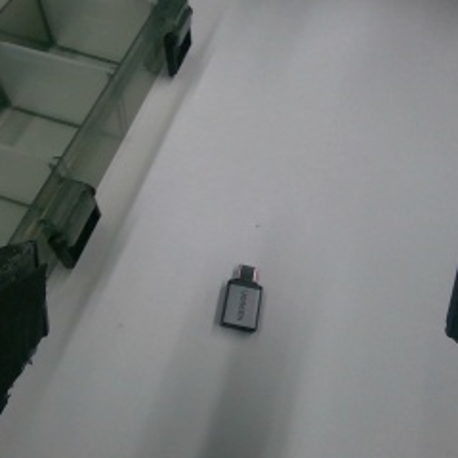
If the picture were flipped upside down, would the small dark adapter seen at (245, 291) be below the black latch seen at (178, 39)?
=> no
If the photo is cropped starting at the lower edge, would the black latch seen at (178, 39) be removed before the small dark adapter seen at (245, 291)?
=> no
